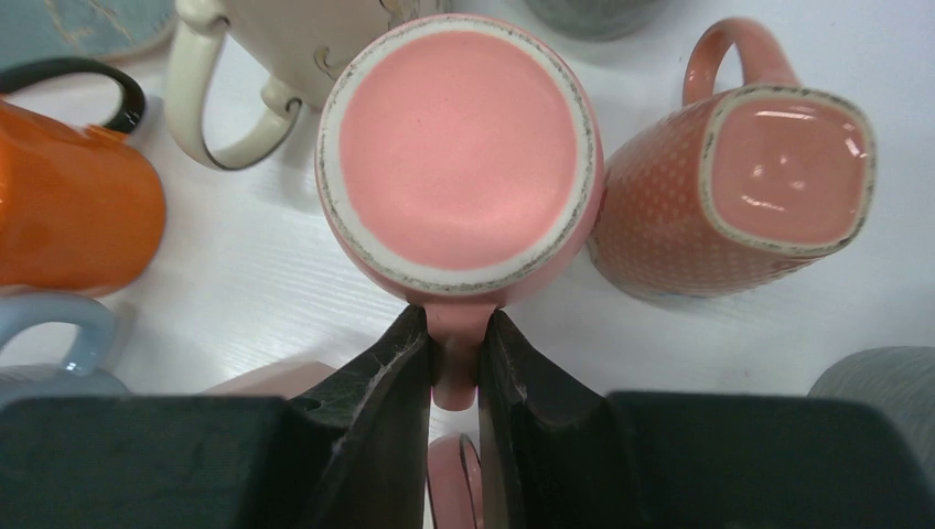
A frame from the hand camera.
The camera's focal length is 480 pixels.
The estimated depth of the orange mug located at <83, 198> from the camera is 20.6 centimetres.
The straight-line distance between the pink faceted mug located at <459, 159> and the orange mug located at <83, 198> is 20.1 centimetres.
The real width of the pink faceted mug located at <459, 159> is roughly 5.5 centimetres.
